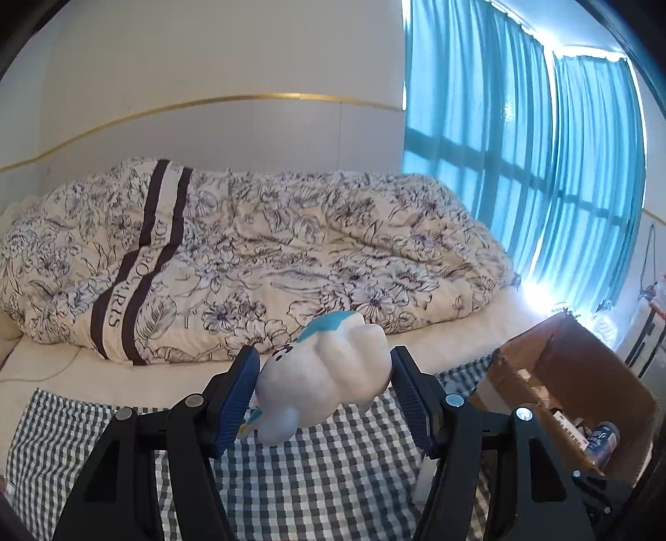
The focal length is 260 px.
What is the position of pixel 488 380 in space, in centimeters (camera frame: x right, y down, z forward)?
(19.3, 11.1, 24.1)

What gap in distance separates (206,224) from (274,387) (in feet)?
2.375

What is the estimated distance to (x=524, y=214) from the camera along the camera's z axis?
1539 mm

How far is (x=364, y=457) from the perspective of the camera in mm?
271

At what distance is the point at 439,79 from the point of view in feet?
3.190

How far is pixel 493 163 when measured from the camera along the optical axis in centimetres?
130.0

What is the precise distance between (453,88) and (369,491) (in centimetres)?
172.5

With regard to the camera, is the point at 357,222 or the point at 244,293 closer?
the point at 244,293

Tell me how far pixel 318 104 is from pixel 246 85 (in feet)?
1.092

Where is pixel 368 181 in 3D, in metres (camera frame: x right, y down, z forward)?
(0.140, -0.324, 0.744)

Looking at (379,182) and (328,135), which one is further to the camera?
(328,135)

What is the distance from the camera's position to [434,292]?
486mm

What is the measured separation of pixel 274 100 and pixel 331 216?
0.675 m

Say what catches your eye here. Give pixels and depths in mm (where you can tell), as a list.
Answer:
- blue can [602,441]
- white squishy toy [329,377]: 94 mm
- checkered cloth [291,479]: 245 mm
- floral duvet [258,258]: 601 mm

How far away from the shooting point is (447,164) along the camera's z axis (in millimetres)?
1240

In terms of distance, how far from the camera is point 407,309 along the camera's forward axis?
471 mm

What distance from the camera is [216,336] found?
1.301 feet

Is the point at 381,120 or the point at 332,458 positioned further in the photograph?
the point at 381,120
